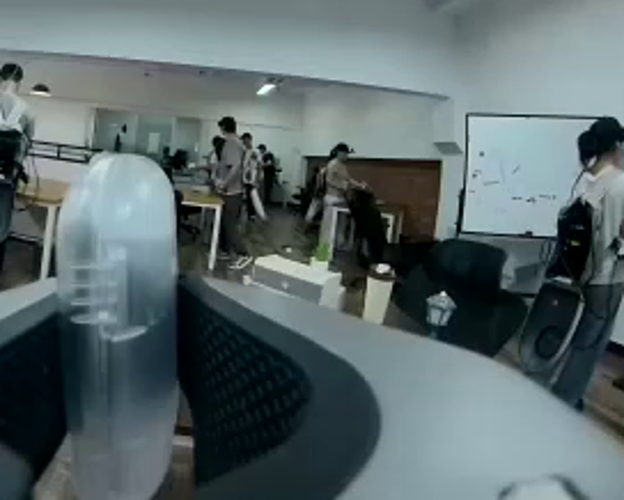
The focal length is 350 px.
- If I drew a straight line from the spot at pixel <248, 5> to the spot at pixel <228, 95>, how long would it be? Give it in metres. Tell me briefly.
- Close to 2.27 m.
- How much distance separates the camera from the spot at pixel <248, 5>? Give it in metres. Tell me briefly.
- I'd estimate 2.91 m.
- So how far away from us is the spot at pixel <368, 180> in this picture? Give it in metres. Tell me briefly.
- Around 5.95 m.
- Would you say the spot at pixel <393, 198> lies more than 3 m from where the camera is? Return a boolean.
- True
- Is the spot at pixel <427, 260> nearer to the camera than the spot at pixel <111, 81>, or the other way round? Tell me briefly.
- The closer one is the spot at pixel <427, 260>.
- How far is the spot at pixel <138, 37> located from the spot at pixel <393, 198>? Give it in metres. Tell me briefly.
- It comes to 4.15 m.
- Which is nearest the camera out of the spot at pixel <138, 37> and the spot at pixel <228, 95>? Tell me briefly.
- Should be the spot at pixel <138, 37>.
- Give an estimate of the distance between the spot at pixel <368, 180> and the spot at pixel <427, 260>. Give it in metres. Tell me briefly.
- Around 4.66 m, point to point.
